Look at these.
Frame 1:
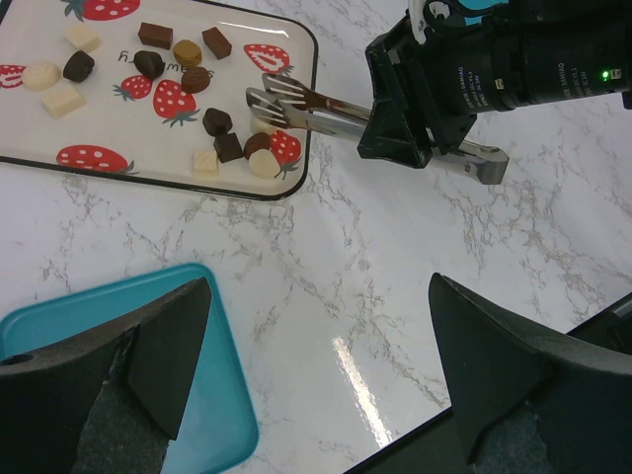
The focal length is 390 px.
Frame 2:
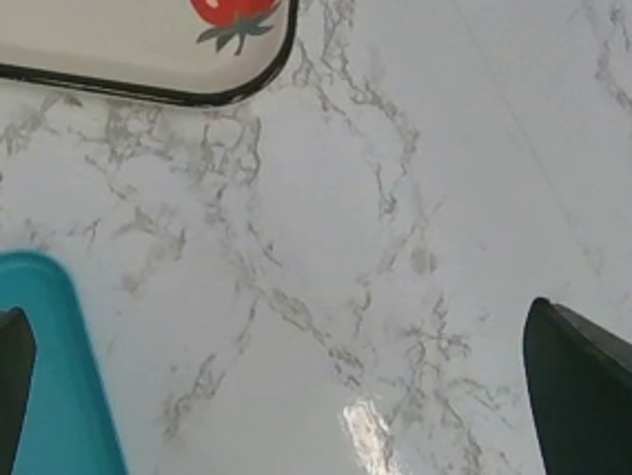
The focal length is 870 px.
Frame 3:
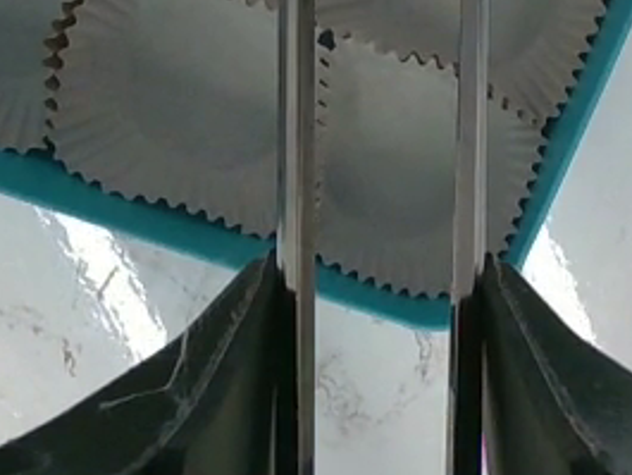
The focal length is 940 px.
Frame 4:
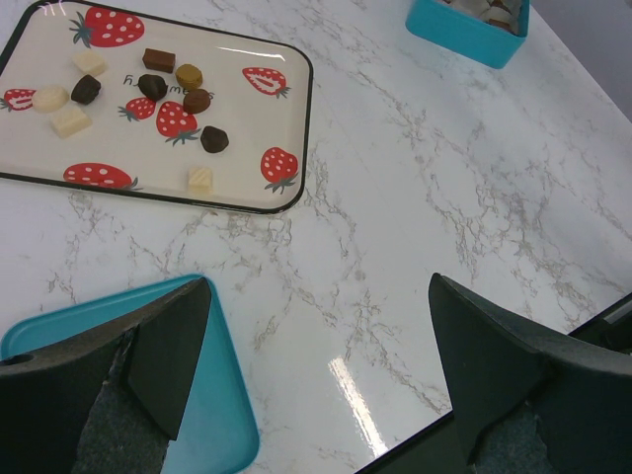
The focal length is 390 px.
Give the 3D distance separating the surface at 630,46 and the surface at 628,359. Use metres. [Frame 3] Roughly 0.101 m in a straight line.
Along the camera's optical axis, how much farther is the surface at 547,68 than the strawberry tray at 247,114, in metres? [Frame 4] About 0.186 m.
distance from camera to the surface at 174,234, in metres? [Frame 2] Estimated at 0.384 m.
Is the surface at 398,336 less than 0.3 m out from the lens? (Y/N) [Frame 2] N.
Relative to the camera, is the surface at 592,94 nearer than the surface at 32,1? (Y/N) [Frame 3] Y.
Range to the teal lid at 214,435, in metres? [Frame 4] Depth: 0.342 m.
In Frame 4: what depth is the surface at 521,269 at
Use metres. 0.489 m from the camera.
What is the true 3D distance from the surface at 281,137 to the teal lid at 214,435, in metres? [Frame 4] ~0.337 m
